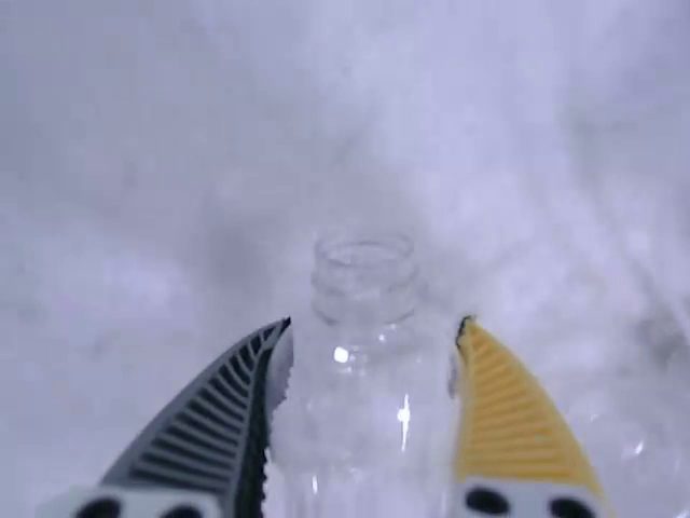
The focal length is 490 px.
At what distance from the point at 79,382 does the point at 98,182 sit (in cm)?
7.7

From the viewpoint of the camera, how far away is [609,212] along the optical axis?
0.489ft

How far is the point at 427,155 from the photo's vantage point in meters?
0.150

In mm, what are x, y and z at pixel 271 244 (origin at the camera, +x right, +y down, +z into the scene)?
(-25, -6, 163)

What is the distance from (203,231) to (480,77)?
0.098 metres

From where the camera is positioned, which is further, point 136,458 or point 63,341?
point 63,341

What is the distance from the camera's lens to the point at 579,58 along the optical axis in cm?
13.7

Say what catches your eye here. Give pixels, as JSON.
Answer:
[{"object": "clear plastic bottle", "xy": [366, 283]}]

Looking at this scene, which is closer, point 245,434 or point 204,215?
point 245,434

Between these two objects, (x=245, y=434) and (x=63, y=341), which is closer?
(x=245, y=434)

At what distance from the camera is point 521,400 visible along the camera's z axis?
0.100 meters

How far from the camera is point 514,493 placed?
74 millimetres

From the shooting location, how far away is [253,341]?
11.8 cm

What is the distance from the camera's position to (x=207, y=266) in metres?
0.166

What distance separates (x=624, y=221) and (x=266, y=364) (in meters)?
0.117

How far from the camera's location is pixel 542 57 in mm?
137

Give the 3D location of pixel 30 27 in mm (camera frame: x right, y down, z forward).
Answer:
(-89, -66, 136)

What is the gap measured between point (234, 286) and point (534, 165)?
104 mm
